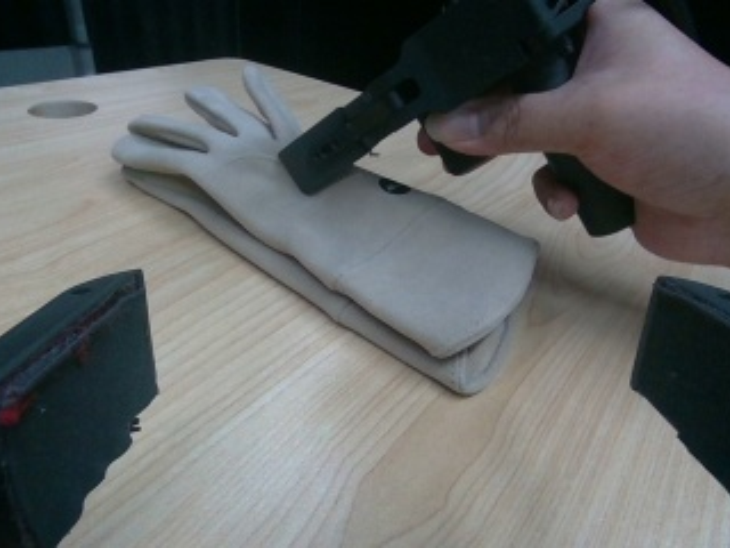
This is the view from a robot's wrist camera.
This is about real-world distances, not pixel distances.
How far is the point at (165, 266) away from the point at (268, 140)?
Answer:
8.2 cm
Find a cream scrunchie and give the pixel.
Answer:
not found
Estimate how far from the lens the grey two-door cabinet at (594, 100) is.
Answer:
no grey two-door cabinet visible
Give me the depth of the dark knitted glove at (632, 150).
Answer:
not in this picture
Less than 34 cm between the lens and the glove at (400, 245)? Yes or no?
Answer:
yes
